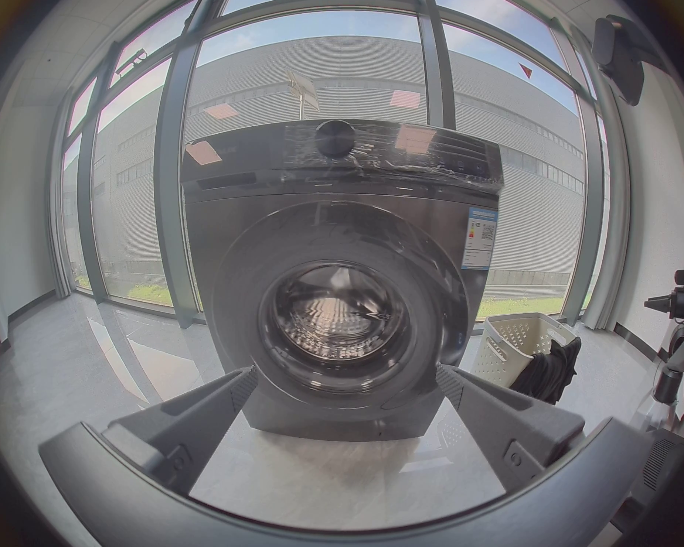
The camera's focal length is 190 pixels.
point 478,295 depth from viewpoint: 312 mm
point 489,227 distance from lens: 272 mm
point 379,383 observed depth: 362 mm
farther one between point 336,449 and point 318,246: point 336,449
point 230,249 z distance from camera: 266 mm
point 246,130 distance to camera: 240 mm
